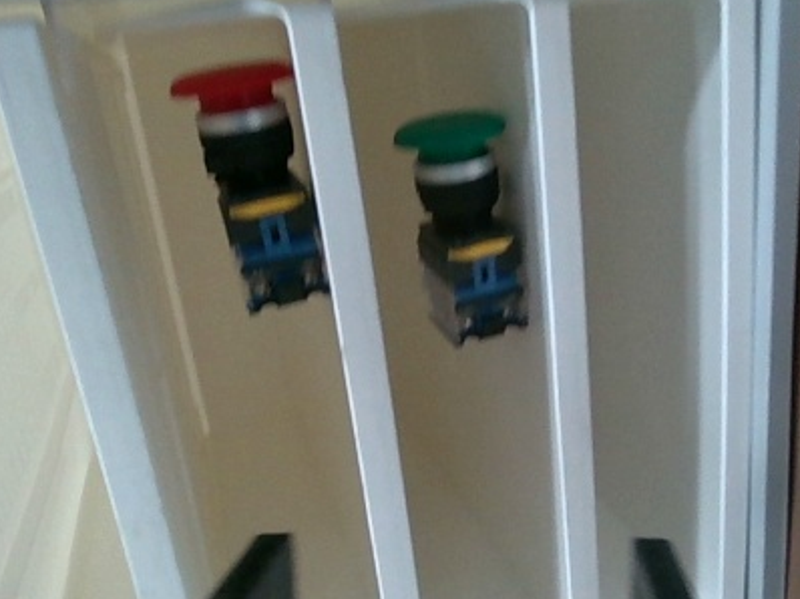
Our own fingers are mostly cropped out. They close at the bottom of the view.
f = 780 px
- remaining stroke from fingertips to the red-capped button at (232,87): 9 cm
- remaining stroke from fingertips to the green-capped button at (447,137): 10 cm
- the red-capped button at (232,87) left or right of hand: Left
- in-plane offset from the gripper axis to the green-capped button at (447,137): Left: 1 cm / up: 11 cm
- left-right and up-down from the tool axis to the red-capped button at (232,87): Left: 8 cm / up: 12 cm
